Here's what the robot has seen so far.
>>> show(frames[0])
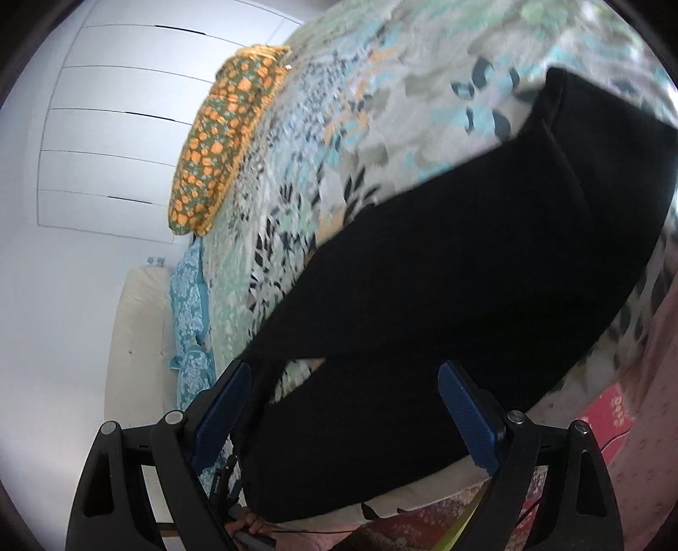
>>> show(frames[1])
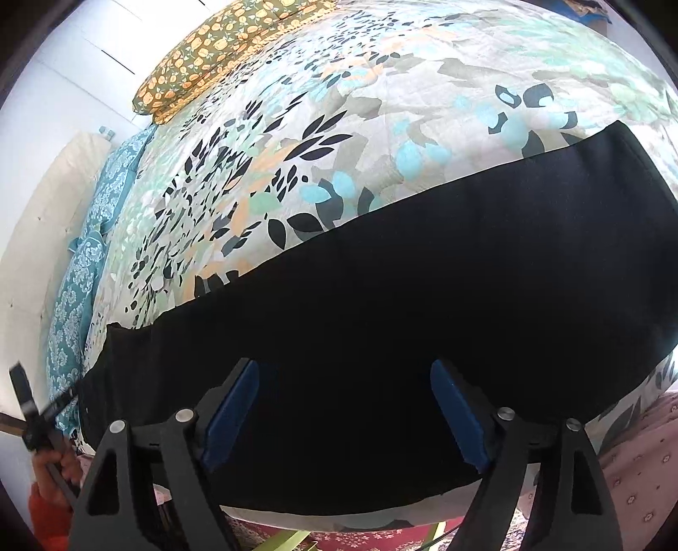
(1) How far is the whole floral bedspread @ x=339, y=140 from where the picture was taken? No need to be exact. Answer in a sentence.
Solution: The depth is 213 mm.
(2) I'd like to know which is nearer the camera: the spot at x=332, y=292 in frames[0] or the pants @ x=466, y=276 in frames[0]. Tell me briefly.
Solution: Should be the pants @ x=466, y=276 in frames[0].
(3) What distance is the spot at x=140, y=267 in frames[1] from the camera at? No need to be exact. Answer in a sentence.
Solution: I'd say 387 mm.
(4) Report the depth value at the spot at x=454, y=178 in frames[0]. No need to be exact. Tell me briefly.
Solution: Maybe 196 mm.
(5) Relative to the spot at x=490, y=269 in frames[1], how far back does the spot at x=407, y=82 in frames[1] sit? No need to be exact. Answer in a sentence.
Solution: That's about 93 mm.
